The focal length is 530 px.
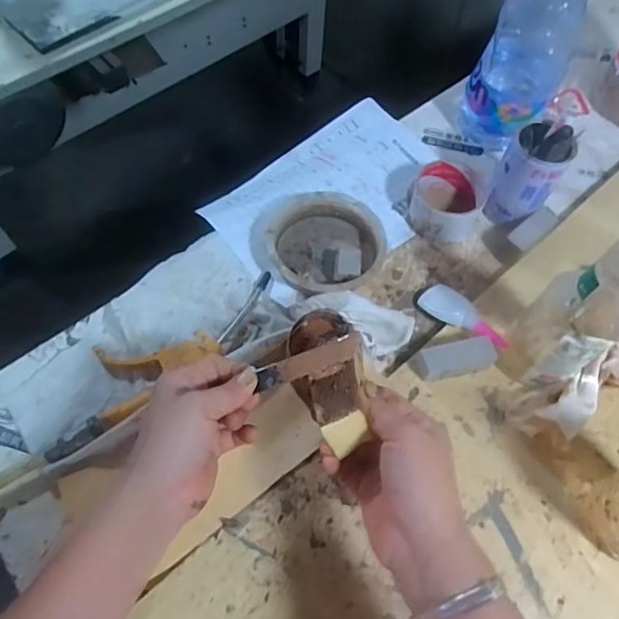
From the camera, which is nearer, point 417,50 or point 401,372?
point 401,372

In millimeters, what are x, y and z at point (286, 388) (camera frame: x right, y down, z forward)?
(-23, 77, 541)

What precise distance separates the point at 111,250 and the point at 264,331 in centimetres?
119.1

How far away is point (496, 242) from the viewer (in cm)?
63.6

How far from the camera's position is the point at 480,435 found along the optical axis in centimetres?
51.6

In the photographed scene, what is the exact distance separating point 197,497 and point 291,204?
1.102ft

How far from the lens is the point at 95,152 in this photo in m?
1.41

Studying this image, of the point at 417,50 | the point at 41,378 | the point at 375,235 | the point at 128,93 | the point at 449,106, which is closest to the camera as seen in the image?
the point at 41,378

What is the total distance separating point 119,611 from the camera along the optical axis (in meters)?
0.35

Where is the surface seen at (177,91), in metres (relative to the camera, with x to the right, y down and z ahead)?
(-0.393, -0.653, 1.535)

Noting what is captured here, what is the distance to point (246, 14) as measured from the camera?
1427mm

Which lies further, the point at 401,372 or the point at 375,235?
the point at 375,235

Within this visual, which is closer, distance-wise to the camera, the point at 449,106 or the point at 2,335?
the point at 449,106

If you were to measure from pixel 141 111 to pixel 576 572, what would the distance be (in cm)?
145.8

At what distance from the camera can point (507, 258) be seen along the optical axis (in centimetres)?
63.4

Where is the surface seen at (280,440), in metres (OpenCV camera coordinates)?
(-0.027, 0.120, 0.516)

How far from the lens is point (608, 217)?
63.2 centimetres

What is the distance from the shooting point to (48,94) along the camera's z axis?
0.80 metres

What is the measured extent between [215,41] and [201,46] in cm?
5.7

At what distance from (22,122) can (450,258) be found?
2.174 feet

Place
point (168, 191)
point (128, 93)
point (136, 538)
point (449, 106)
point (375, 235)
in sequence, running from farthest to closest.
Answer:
1. point (168, 191)
2. point (128, 93)
3. point (449, 106)
4. point (375, 235)
5. point (136, 538)

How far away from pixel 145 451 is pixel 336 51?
5.573ft

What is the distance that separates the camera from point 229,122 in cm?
171.4
